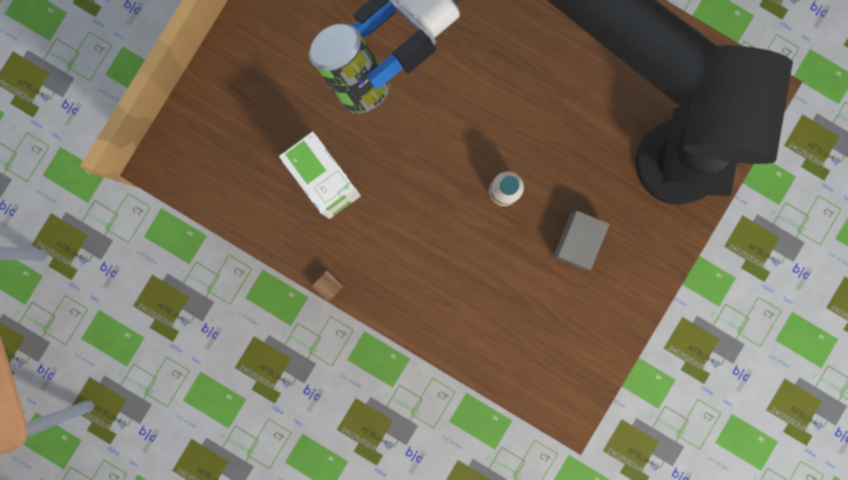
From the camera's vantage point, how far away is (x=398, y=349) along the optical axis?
8.361 feet

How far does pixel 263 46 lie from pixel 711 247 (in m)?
1.285

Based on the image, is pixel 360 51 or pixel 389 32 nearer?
pixel 360 51

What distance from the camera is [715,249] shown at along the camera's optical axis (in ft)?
8.400

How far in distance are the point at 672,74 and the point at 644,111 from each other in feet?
1.742

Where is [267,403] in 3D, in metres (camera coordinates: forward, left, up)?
(2.542, 0.376, -0.393)

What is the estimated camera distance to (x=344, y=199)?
1.662m

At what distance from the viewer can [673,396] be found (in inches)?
100.30

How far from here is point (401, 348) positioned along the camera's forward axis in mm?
2549

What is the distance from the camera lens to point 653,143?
1749 millimetres

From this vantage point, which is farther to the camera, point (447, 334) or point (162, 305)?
point (162, 305)

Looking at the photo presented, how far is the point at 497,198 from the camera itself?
1.698 m

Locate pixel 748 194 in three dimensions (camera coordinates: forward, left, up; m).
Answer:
(2.565, -0.786, 0.110)

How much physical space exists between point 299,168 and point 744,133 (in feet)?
2.251

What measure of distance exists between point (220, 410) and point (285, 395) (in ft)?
0.524

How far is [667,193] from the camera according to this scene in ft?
5.728

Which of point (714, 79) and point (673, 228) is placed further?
point (673, 228)
